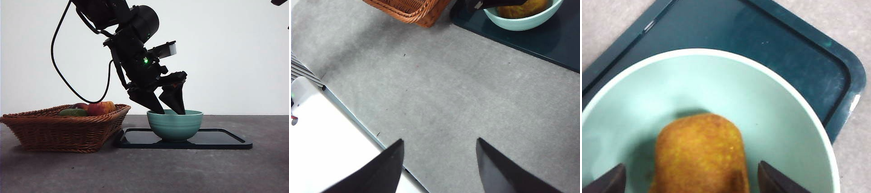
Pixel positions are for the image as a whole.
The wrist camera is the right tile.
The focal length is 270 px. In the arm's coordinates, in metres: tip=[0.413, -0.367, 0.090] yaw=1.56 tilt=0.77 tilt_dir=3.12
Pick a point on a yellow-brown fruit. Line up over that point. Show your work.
Yellow-brown fruit: at (698, 179)
Going straight down, the gripper lands at: (695, 174)
Offset right in the image ≈ 0.002 m
Offset up in the image ≈ -0.003 m
Image right, in the arm's axes = (cos(yaw), sin(yaw)) = (cos(1.56), sin(1.56)) = (0.011, 1.000)
Image up, in the arm's axes = (-sin(yaw), cos(yaw)) = (-1.000, 0.011)
Move = offset right · image right + offset up · image up = 0.002 · (0.011, 1.000) + (-0.003) · (-1.000, 0.011) = (0.003, 0.002) m
Target = tip + move = (0.413, -0.367) + (0.003, 0.002) = (0.416, -0.365) m
Length of the move = √(0.003² + 0.002²) = 0.004 m
Already lined up (within 0.02 m)? 0.004 < 0.02, so yes
